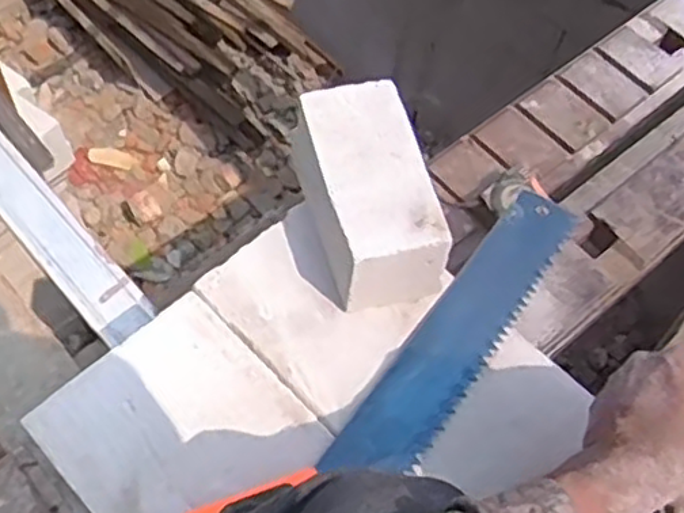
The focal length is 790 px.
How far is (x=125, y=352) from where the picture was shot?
0.730 metres

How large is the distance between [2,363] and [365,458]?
45.0 centimetres

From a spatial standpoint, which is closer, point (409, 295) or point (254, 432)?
point (254, 432)

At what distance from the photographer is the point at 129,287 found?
990mm

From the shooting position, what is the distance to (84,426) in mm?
693

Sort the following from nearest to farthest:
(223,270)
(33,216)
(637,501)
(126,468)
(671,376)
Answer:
(637,501) < (671,376) < (126,468) < (223,270) < (33,216)

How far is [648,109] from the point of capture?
3.701 ft

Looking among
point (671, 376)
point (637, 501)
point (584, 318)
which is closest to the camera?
point (637, 501)

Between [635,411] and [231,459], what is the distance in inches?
14.33

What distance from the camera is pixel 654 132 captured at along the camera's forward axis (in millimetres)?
1110

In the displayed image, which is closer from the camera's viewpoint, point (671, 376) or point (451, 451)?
point (671, 376)

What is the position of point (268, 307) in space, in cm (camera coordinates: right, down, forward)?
(-7.2, 5.0, 77.1)

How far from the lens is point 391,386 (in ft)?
2.389

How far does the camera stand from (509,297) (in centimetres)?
79.6

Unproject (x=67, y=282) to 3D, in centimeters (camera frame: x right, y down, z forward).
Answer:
(-34.9, 3.4, 99.9)

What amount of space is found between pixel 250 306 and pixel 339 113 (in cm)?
20.7

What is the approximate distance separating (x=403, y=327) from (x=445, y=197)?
0.279 metres

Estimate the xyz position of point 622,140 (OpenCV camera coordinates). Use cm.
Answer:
(38.4, -15.9, 109.6)

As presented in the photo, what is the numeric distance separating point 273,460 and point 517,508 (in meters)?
0.328

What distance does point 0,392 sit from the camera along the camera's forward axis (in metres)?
0.860

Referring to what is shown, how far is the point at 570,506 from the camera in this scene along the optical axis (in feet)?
1.303

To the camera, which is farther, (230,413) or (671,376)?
(230,413)

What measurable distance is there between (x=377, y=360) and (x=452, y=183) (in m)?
0.342
